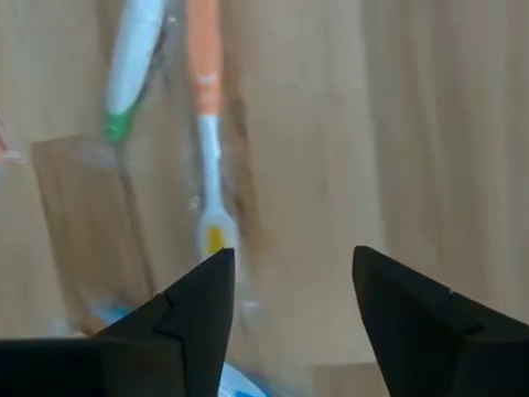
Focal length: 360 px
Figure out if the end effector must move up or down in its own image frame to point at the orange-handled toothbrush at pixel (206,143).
Up, in the camera frame.
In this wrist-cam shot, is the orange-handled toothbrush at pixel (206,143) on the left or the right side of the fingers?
Left, I think.
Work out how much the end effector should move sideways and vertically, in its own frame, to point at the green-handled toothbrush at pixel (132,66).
Move 5.9cm left and 5.5cm up.
